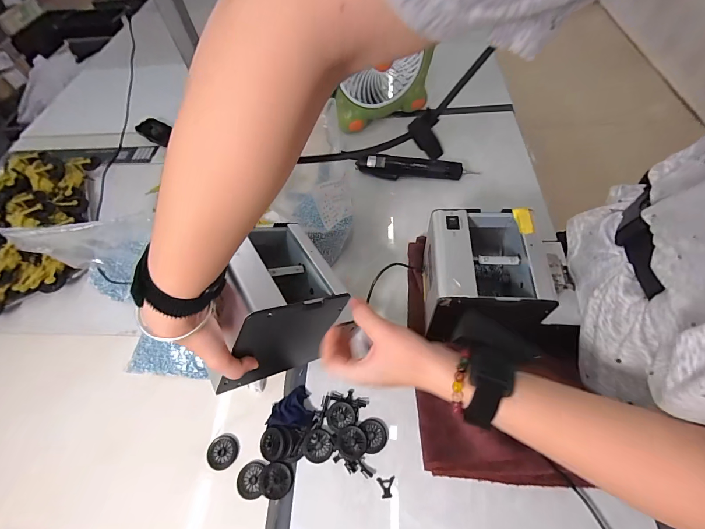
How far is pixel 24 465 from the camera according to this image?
1.437ft

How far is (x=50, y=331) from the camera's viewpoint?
53.4cm

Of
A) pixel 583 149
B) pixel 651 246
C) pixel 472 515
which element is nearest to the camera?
pixel 651 246

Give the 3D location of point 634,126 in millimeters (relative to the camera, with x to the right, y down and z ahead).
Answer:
(480, -235, 564)

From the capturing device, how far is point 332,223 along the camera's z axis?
0.501 metres

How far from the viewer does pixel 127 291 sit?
490 mm

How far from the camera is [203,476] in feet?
1.383

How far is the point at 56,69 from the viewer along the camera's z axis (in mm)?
1064

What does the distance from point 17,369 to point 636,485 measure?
764mm

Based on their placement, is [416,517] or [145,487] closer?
[416,517]

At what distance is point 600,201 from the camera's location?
68.1 cm

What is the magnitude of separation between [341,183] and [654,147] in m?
0.566

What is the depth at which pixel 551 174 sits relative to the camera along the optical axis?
0.675m

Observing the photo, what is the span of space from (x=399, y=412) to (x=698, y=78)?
589 mm

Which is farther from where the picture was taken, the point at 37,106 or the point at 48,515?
the point at 37,106

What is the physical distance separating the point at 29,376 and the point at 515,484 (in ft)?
2.275

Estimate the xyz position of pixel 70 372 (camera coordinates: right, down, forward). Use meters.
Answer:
(-0.429, 0.164, 0.504)

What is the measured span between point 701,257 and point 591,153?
0.450 m

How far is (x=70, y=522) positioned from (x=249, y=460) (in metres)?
0.221

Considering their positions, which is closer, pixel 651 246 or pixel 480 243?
pixel 651 246

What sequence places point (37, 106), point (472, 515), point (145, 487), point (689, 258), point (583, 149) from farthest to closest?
point (37, 106) → point (583, 149) → point (145, 487) → point (472, 515) → point (689, 258)

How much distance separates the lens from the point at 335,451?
41.4 centimetres

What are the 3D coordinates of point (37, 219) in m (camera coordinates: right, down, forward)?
(-0.548, -0.078, 0.578)
